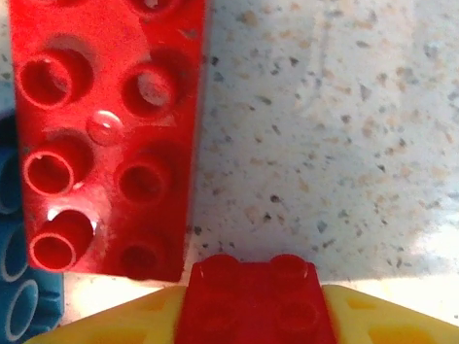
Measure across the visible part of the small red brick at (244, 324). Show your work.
True size ~ 3.1 cm
Opposite edges: (178, 324), (332, 324)
Size in the image = 332 - 178 = 154 px
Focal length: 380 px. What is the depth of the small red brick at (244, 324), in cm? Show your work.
Distance = focal length * true size / size in the image = 380 * 3.1 / 154 = 7.6 cm
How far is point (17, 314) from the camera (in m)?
0.09
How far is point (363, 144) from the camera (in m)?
0.09
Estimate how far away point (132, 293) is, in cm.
10.3
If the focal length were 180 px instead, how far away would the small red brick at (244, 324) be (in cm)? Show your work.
Distance = focal length * true size / size in the image = 180 * 3.1 / 154 = 3.6 cm
